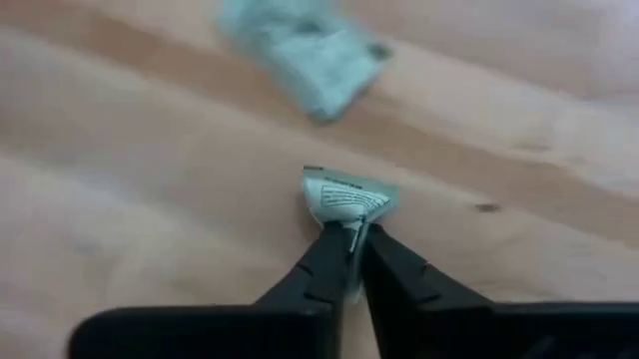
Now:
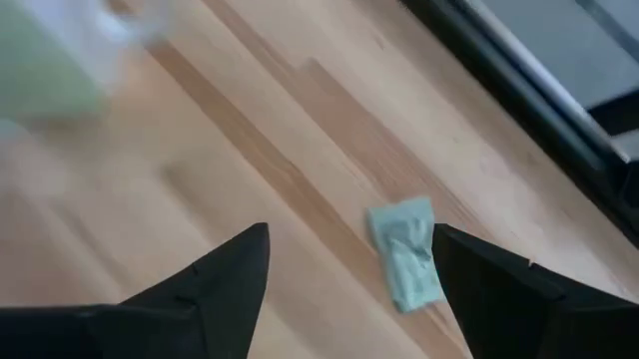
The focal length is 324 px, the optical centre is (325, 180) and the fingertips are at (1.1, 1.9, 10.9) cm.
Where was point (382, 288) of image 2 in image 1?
[283, 106]
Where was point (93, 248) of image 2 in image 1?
out of view
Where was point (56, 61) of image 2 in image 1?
out of view
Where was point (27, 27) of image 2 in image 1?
out of view
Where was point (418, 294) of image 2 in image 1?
[339, 86]
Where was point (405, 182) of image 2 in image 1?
out of view
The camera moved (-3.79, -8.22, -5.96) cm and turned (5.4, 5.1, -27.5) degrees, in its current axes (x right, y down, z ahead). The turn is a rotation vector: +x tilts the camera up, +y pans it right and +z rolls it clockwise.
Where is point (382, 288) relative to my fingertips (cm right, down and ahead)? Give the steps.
In image 1: (283, 106)
Lens distortion: small
With the camera's turn undone = (283, 106) rotated by (-5.4, -5.1, 27.5) degrees = (287, 118)
Shift in y = 118 − 288 = -170 px
Pixels from centre = 118 − 180 = -62 px
Depth = (focal length × move down − pixels from centre × move ahead) ÷ shift = (324 × (-8.22) − (-62) × (-5.96)) ÷ (-170) = (-2663.28 − 369.52) ÷ (-170) = -3032.8 ÷ (-170) = 17.8 cm
Right of the camera = (x − centre x) × depth ÷ focal length = (382 − 325) × 17.8 ÷ 324 = 3.1 cm
Down from the camera = (y − centre y) × depth ÷ focal length = (288 − 180) × 17.8 ÷ 324 = 5.9 cm
Offset = (right, down, depth) − fingertips = (3.1, 5.9, 17.8) − (1.1, 1.9, 10.9) = (2.0, 4.0, 6.9) cm
If I closed now, would that point be between the fingertips? no
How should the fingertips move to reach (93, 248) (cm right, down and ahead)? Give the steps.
In image 1: out of view, so can't triangulate
Estimated depth ≈ 16.2 cm
Right of the camera ≈ -11.8 cm
Down from the camera ≈ 3.4 cm
Offset = (right, down, depth) − fingertips = (-11.8, 3.4, 16.2) − (1.1, 1.9, 10.9) = (-12.9, 1.5, 5.3) cm
If I closed now, would that point be between the fingertips? no
